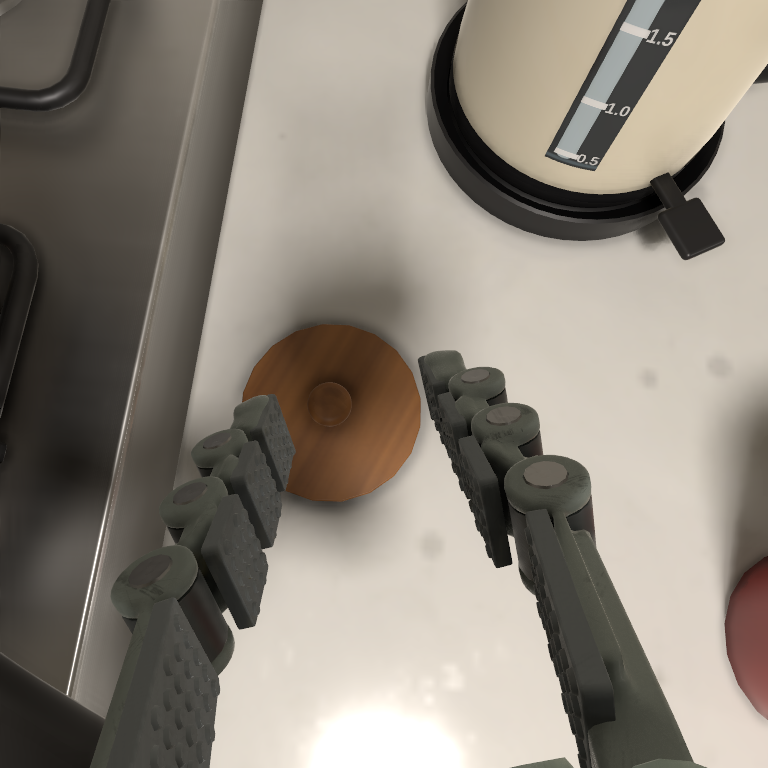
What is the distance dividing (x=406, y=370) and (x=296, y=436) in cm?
6.8

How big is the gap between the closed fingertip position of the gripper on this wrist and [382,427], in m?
0.12

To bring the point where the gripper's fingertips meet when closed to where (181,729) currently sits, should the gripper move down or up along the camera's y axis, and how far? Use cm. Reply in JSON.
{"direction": "down", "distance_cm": 3.7}

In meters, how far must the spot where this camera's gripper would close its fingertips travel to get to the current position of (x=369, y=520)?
0.14

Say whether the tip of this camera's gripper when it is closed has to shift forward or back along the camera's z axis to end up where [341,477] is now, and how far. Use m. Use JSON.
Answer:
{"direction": "forward", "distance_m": 0.114}

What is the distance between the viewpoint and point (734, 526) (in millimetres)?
278

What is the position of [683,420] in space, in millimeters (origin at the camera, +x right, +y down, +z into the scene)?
(170, 21, 290)

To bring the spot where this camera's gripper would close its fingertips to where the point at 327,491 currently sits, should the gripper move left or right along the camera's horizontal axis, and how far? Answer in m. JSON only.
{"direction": "left", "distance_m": 0.021}

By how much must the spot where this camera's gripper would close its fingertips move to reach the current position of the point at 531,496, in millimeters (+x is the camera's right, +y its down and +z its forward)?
(33, 5, -62)

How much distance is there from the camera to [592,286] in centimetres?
30.5

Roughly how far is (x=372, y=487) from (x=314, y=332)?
3.50 inches

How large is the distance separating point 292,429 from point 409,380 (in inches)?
2.65

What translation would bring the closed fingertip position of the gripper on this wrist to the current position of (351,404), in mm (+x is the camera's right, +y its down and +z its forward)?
(-8, -4, 105)

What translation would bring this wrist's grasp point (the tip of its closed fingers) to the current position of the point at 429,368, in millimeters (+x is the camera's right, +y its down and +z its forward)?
(22, -19, 2)

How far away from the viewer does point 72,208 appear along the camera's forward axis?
0.859 ft

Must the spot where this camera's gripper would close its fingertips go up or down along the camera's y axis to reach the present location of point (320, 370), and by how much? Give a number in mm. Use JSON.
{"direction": "up", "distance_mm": 21}

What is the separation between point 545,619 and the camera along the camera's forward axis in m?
0.08

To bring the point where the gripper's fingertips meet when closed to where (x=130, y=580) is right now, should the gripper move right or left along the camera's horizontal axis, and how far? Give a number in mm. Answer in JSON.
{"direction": "left", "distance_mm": 37}

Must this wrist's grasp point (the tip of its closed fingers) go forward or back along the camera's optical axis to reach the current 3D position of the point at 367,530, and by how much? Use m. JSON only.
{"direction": "forward", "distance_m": 0.121}

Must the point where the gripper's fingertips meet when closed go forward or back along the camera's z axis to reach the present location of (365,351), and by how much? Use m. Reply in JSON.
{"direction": "forward", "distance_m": 0.129}
